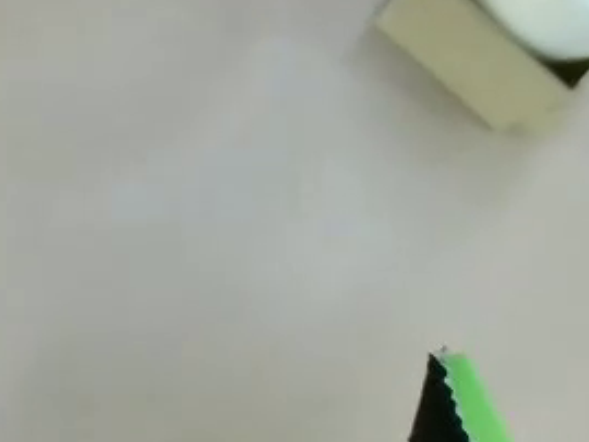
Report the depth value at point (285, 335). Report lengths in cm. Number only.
37.7
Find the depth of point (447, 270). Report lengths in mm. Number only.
388
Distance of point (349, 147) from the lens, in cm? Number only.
38.5
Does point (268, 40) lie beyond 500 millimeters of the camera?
no
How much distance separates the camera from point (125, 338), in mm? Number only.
368
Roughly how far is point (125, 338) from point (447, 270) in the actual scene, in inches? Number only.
6.3
